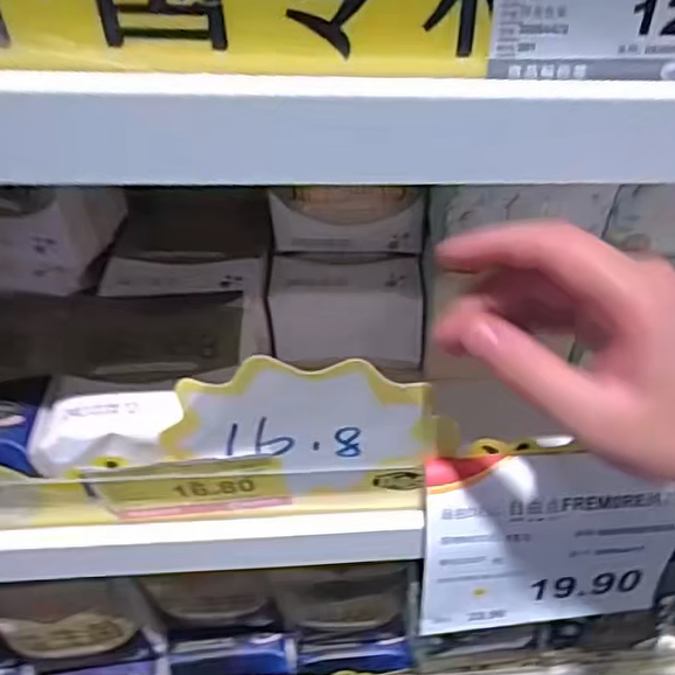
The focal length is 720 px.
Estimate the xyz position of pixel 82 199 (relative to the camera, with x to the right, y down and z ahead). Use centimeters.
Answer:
(-13.7, -7.1, 43.7)

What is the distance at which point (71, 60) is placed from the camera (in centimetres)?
24.1

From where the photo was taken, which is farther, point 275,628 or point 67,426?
point 275,628

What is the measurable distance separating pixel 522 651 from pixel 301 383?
1.042ft

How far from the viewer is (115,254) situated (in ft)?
1.546

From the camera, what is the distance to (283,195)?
1.453 feet

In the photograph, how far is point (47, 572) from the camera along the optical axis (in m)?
0.428

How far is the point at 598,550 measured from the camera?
14.20 inches

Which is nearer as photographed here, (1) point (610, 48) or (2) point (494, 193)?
(1) point (610, 48)

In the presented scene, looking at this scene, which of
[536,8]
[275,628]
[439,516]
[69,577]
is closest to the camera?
[536,8]

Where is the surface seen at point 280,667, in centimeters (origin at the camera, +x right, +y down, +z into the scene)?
(-4.2, 24.8, 51.7)

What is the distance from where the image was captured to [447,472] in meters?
0.347

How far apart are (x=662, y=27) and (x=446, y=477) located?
20.6 centimetres

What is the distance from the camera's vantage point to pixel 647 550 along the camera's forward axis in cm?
36.3

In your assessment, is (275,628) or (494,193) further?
(275,628)

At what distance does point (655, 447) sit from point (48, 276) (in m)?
0.347

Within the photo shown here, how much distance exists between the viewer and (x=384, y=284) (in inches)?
17.44

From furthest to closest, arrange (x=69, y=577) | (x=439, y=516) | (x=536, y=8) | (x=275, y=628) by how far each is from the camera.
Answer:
(x=275, y=628)
(x=69, y=577)
(x=439, y=516)
(x=536, y=8)

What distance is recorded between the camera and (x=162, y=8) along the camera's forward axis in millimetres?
230

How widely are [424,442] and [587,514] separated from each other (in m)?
0.095

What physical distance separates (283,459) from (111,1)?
0.196m

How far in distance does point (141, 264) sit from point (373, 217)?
0.465ft

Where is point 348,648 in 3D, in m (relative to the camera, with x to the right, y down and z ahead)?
(0.008, 0.231, 0.509)
